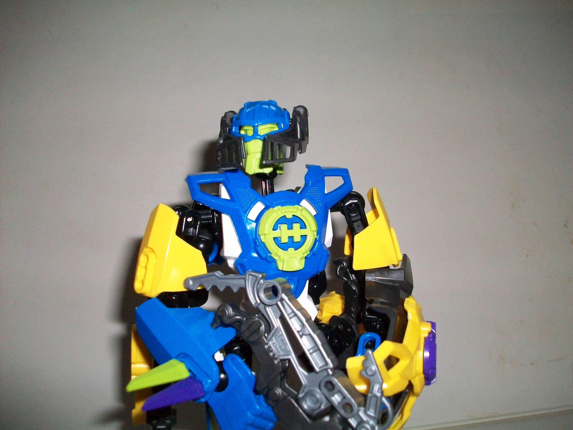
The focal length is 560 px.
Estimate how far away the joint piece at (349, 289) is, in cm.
27.6
